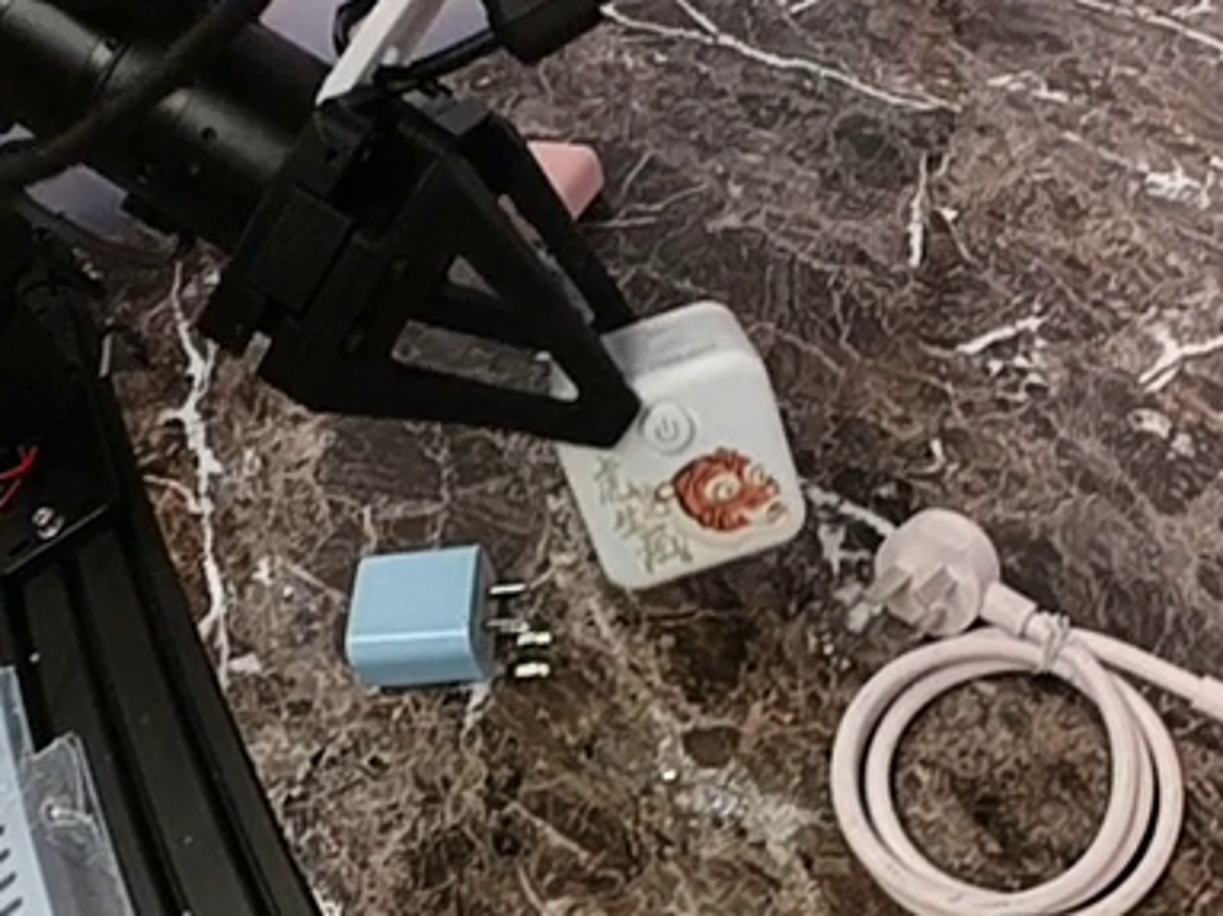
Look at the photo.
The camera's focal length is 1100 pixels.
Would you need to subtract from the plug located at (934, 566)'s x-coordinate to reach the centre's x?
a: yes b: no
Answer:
a
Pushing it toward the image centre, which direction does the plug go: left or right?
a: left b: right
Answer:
a
